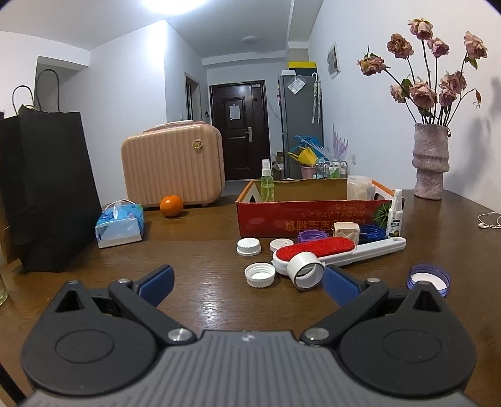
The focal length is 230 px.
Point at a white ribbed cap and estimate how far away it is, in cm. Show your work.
Position in the image: (259, 275)
Edges: (245, 277), (275, 273)
Size in the image = √((275 − 245)² + (277 − 273)²) = 30 px
Physical size ≈ 4.0 cm
Depth = focal length × physical size ÷ size in the image = 230 × 4.0 ÷ 30 = 30.7 cm
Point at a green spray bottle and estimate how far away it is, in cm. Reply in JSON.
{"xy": [268, 183], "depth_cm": 58.5}
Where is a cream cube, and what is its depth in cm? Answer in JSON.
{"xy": [346, 231], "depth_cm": 35.7}
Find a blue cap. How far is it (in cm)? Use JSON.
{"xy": [372, 233], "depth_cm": 37.1}
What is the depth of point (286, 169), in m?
3.28
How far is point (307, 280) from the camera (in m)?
0.28
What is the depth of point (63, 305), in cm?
6.5
